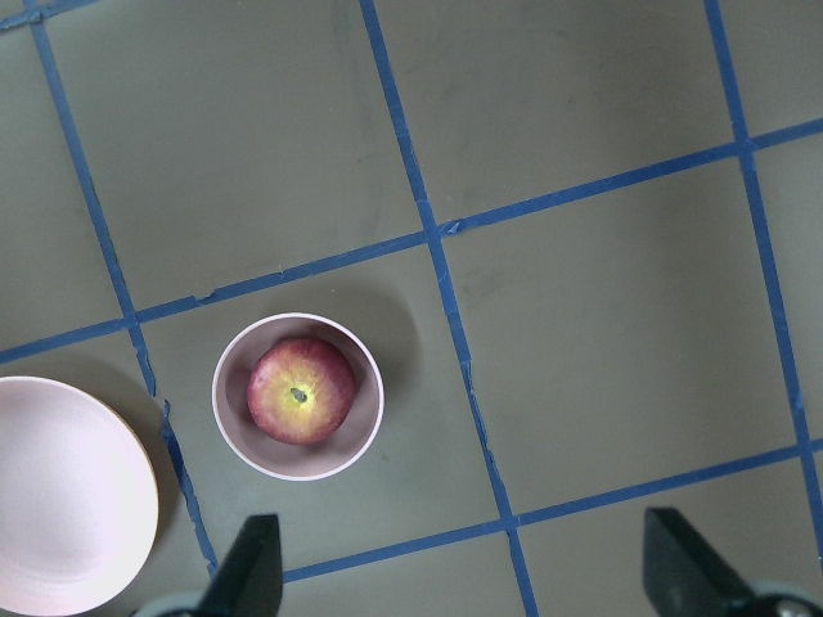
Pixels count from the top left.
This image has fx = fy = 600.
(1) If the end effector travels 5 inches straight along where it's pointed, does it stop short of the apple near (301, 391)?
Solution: yes
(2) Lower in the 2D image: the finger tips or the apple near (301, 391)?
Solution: the finger tips
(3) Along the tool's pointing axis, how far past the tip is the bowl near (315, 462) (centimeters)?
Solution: 27.1
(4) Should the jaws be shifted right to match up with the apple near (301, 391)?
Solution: no
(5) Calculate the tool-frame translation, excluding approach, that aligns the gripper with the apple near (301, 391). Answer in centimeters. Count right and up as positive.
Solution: -9.1, -2.3
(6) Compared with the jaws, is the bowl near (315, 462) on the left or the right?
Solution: left
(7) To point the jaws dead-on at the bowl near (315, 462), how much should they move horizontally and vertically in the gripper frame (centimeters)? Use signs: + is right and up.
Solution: -8.7, -8.2
